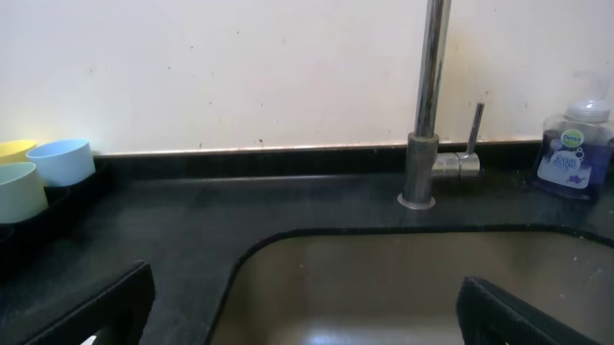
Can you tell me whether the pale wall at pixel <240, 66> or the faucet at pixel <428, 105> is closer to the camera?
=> faucet
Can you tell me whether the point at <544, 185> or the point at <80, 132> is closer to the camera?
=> point at <544, 185>
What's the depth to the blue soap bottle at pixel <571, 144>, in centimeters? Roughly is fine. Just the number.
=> 40
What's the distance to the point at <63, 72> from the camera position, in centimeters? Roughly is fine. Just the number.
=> 47
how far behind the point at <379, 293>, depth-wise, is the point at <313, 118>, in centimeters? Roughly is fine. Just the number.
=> 7
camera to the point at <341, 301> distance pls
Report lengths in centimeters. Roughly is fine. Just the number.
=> 42
